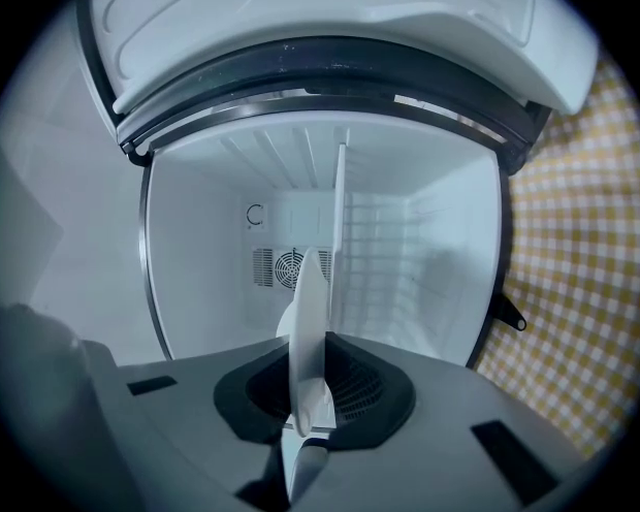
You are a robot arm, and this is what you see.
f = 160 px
[request] Quick one: depth of the spot at pixel x=253, y=146?
[reply] ~146 mm
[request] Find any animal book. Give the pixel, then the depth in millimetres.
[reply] No animal book in this image
[request] How far from the camera would you say the fan grille at x=285, y=266 is?
[reply] ~332 mm
